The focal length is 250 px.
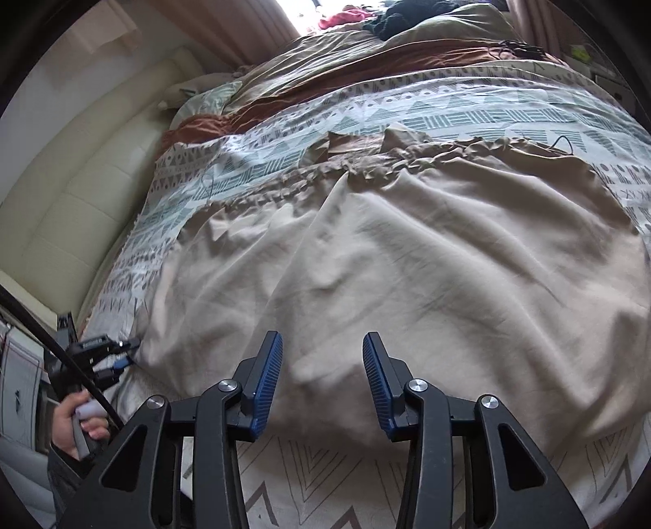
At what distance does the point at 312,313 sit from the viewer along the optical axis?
202mm

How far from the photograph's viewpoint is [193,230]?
0.422 m

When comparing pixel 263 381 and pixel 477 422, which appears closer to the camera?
pixel 477 422

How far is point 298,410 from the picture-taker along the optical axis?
16.9cm

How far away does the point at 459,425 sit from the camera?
6.4 centimetres

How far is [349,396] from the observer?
157 mm

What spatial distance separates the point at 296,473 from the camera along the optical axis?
6.41 inches

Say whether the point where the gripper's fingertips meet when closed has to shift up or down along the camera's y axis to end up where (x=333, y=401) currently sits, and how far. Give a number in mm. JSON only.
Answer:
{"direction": "down", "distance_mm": 47}

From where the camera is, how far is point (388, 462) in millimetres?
147

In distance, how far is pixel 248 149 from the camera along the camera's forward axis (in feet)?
2.100

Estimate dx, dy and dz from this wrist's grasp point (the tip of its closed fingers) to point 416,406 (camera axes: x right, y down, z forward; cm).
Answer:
(2.8, 0.5, -5.7)

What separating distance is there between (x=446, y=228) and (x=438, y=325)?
90 millimetres

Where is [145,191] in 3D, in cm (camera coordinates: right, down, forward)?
(-80.4, -38.5, 93.3)

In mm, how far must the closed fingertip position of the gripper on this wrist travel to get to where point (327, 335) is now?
59

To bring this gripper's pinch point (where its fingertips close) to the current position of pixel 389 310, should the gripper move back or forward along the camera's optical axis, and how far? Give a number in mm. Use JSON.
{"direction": "forward", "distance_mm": 54}

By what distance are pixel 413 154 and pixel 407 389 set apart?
0.299 meters

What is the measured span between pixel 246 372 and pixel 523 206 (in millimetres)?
255

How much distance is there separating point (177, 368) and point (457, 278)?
299mm

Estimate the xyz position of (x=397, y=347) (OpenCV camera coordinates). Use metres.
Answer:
(0.048, 0.047, 0.165)

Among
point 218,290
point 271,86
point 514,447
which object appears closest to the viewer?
point 514,447

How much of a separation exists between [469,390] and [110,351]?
1.250 ft

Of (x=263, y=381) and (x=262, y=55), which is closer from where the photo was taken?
(x=263, y=381)

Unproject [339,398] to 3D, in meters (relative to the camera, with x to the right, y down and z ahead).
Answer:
(0.010, 0.081, 0.160)

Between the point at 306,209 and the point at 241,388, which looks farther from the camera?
the point at 306,209

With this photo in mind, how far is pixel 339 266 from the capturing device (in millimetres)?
221

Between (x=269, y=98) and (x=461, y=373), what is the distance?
961mm

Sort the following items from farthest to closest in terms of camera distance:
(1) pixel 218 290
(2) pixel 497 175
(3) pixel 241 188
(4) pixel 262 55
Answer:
1. (4) pixel 262 55
2. (3) pixel 241 188
3. (1) pixel 218 290
4. (2) pixel 497 175
